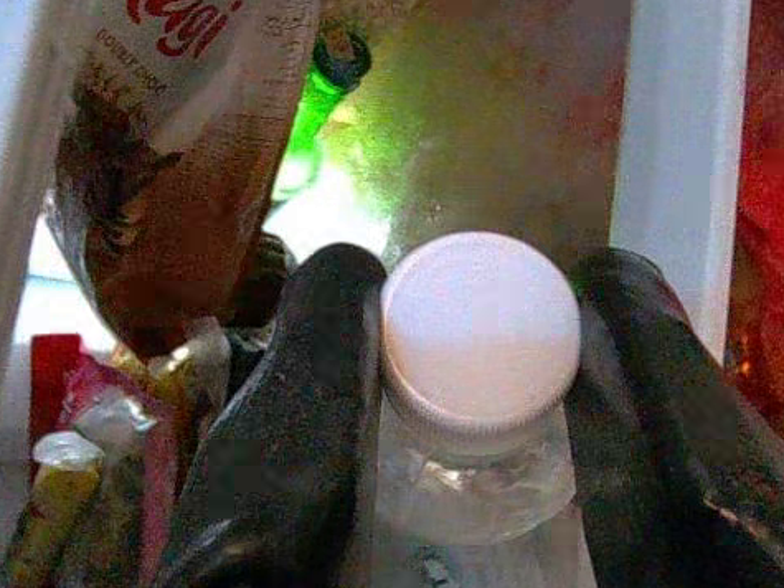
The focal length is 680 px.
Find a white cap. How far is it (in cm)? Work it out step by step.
Location: (479, 311)
Endpoints: (481, 233), (481, 453)
Size in pixels = 453 - 233 = 220 px
Physical size ≈ 2.8 cm
Depth = focal length × physical size / size in pixels = 680 × 2.8 / 220 = 8.7 cm
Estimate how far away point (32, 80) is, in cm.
8.8
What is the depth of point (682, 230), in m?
0.16
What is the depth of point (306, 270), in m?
0.09
